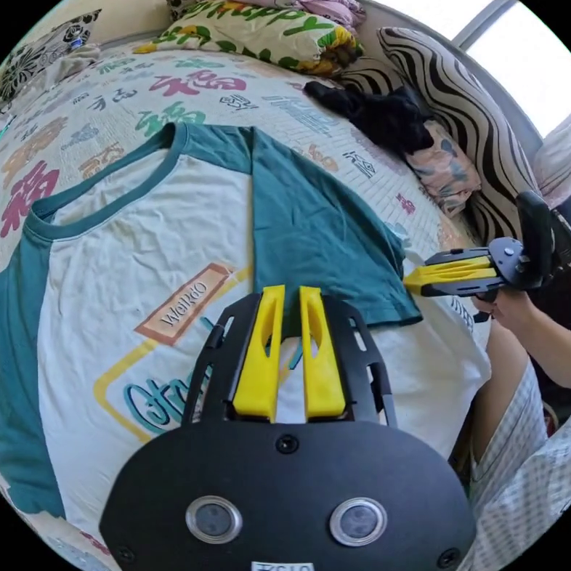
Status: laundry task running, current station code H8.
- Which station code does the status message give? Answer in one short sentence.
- The station code is H8.
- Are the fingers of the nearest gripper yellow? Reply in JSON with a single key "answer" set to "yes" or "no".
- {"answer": "yes"}
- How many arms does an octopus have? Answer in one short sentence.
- An octopus has eight arms.
- Compute the depth of the sleeve at (325, 232) in camera coordinates. Answer in a sentence.
- The distance between the lens and the sleeve at (325, 232) is 214 mm.
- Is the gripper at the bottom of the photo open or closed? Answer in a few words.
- Nearly closed, with a small gap.
- depth of pixel (442, 425)
Answer in a sentence.
- From the lens, pixel (442, 425) is about 186 mm away.
- In the actual world, pixel (255, 258) is how far from the sleeve at (325, 232)? Answer in a sentence.
- Measured in 3D, the distance from pixel (255, 258) to the sleeve at (325, 232) is 84 mm.
- Distance from camera: which is greater, pixel (285, 240) or pixel (208, 414)? Answer in a sentence.
- Of pixel (285, 240) and pixel (208, 414), the one with the larger depth is pixel (285, 240).
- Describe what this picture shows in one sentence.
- A white t-shirt with teal sleeves lies spread out on a bed with a patterned cover, with a black and yellow gripper in front and a person holding another one on the right.
